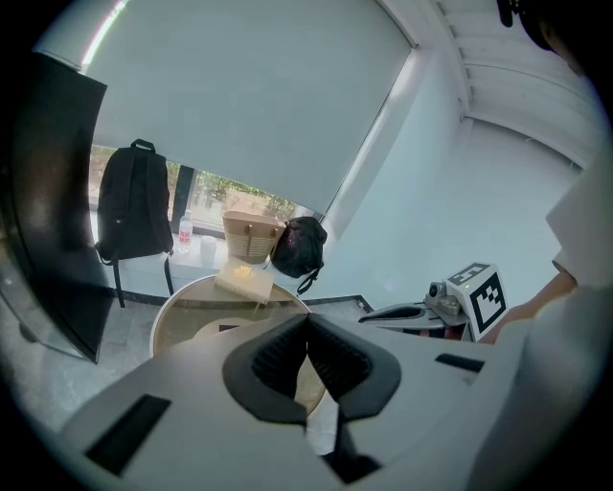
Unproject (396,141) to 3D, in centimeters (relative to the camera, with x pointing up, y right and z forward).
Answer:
(70.2, 61.1, 76.6)

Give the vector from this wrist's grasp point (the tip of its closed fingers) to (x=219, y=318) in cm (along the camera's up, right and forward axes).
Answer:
(-34.4, -46.9, 55.4)

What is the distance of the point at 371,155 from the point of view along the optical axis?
92.1 centimetres

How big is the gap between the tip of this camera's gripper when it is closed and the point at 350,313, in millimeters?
1706

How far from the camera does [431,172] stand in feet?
3.370

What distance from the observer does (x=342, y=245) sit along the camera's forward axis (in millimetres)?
1088

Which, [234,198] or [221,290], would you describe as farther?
[234,198]

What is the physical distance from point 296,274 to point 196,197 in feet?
3.058

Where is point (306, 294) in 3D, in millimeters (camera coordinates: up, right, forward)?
(-454, 11, 1275)

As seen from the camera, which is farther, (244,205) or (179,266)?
(244,205)

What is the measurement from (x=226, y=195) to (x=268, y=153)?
0.548m

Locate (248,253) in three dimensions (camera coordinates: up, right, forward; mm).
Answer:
(-49, -325, 790)

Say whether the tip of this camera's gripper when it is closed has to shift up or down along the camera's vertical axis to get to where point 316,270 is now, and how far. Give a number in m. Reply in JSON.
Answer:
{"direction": "down", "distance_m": 0.128}

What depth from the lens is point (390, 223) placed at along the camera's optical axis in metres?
1.172

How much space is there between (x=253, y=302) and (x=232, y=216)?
1.510 ft

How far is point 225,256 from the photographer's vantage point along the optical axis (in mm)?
829

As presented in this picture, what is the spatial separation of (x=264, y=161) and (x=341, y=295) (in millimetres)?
1472

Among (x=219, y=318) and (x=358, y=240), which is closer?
(x=219, y=318)

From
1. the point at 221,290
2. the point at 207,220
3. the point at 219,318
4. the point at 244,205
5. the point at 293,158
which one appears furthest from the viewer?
the point at 244,205

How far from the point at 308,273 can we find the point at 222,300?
60.7cm

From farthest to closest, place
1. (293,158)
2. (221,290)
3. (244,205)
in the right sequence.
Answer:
(244,205)
(293,158)
(221,290)

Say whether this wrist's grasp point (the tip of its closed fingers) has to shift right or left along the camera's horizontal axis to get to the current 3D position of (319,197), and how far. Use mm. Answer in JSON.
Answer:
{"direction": "right", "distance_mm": 93}

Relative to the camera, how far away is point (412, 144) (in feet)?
2.724

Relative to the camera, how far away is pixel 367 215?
101.6 centimetres

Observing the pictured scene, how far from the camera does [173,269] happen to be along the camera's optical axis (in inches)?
23.55

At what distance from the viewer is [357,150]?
37.86 inches

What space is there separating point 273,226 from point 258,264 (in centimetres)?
27.6
